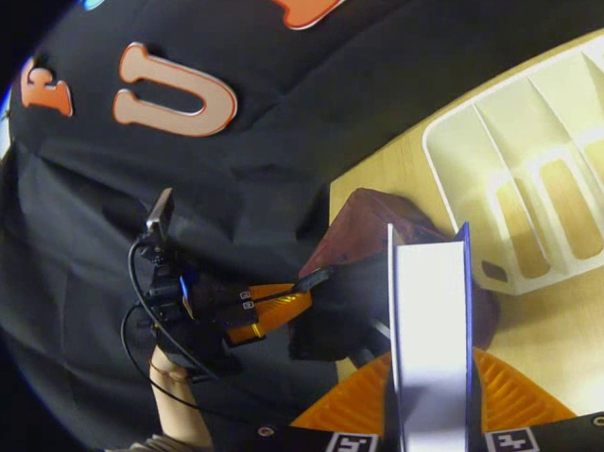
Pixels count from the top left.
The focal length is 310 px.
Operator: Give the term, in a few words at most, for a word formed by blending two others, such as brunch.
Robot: A portmanteau
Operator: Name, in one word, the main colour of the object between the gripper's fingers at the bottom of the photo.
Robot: White
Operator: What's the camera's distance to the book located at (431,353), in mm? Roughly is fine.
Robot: roughly 96 millimeters
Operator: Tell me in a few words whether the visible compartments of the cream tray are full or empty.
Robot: They look empty
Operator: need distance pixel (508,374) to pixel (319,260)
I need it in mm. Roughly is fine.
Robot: roughly 519 millimeters
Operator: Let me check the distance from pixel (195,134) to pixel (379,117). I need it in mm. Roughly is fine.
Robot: roughly 404 millimeters
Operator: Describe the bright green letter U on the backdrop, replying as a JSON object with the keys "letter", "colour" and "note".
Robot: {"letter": "U", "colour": "orange", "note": "The letter U is orange, not green."}
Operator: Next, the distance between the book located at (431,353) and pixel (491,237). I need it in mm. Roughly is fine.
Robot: roughly 366 millimeters
